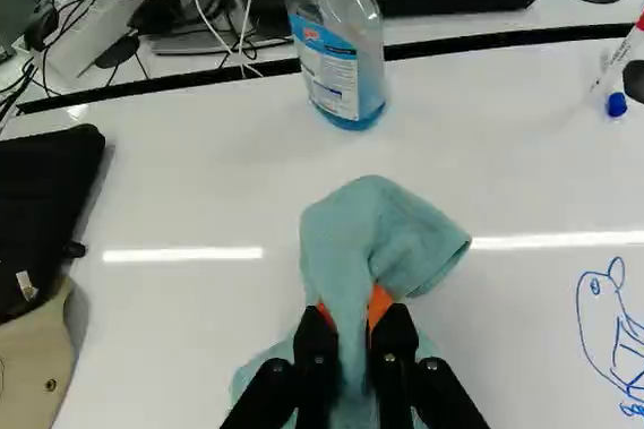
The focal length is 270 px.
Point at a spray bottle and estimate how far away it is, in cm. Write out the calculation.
Position in the image: (341, 52)
Opposite edges: (299, 53), (383, 37)
Apparent size = sqrt((383 - 299)^2 + (53 - 37)^2) = 86 px
True size: about 9.2 cm
Depth = focal length * true size / apparent size = 270 * 9.2 / 86 = 28.9 cm
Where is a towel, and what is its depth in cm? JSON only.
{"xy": [370, 228], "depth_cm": 14.4}
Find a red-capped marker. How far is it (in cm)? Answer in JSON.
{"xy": [636, 37], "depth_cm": 25.9}
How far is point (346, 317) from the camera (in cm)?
13.0
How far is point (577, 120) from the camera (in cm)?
32.7
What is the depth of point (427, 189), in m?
0.313
